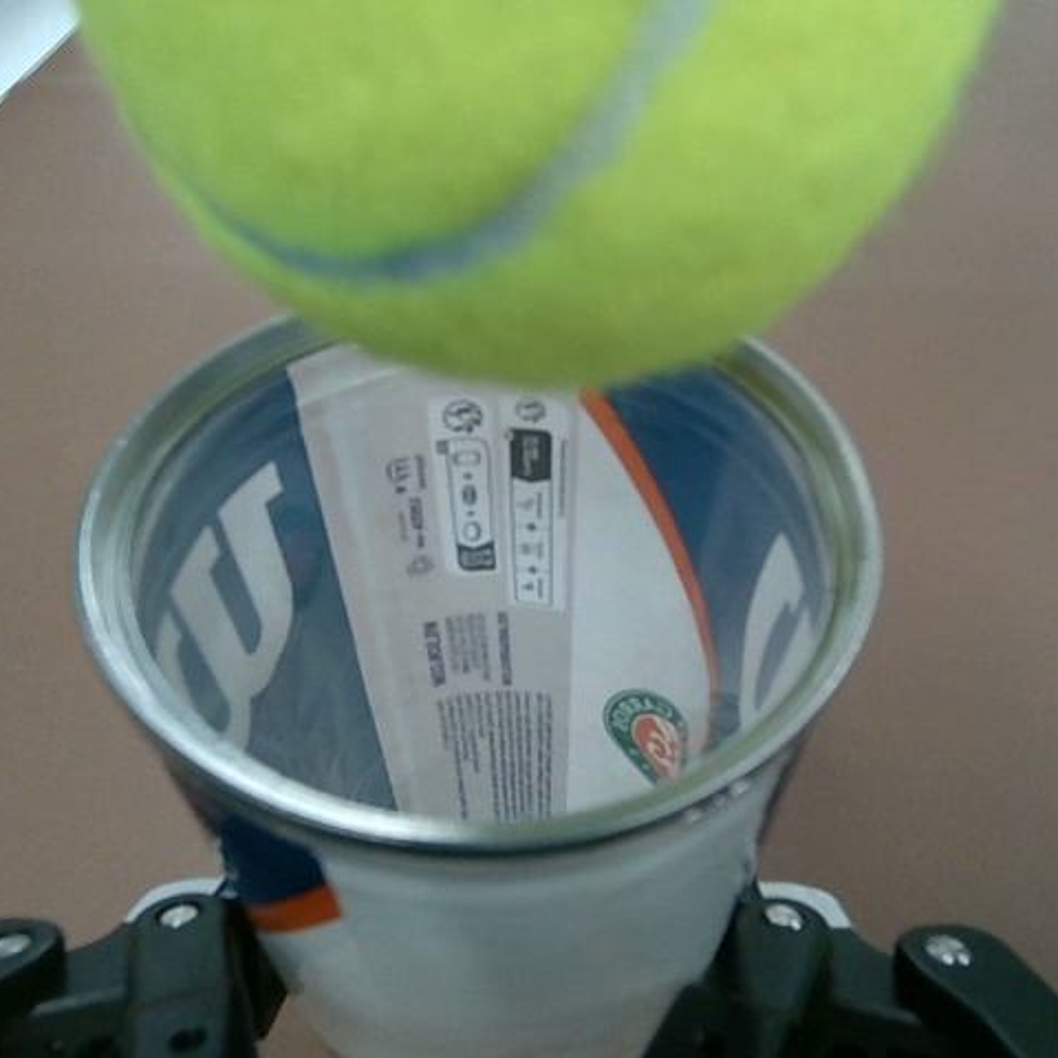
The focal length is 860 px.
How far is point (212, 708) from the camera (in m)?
0.129
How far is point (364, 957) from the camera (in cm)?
9.5
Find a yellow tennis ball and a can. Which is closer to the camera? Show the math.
Yellow tennis ball: at (574, 192), depth ≈ 7.0 cm
Can: at (479, 660), depth ≈ 16.6 cm
Compare the depths: 7.0 < 16.6
Closer: yellow tennis ball
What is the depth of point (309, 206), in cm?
7.4
